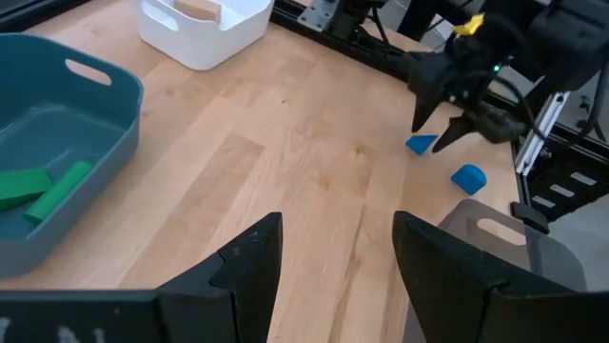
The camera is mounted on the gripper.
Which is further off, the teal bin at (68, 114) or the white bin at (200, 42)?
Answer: the white bin
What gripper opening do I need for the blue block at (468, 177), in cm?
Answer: ~3.7 centimeters
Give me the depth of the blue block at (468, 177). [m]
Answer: ~0.426 meters
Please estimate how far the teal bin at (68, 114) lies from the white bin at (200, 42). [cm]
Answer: ~17.3 centimeters
